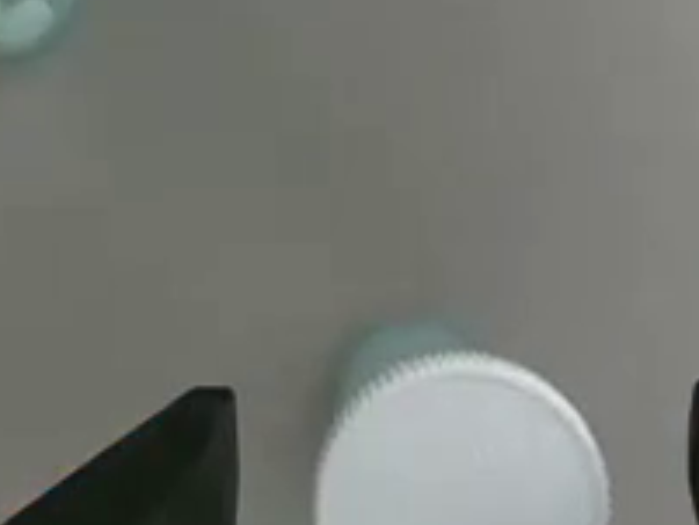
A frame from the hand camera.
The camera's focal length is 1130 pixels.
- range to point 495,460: 0.092 metres.
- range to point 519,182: 0.154 metres.
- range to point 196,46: 0.155 metres.
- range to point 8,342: 0.156 metres.
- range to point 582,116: 0.154 metres.
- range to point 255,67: 0.154 metres.
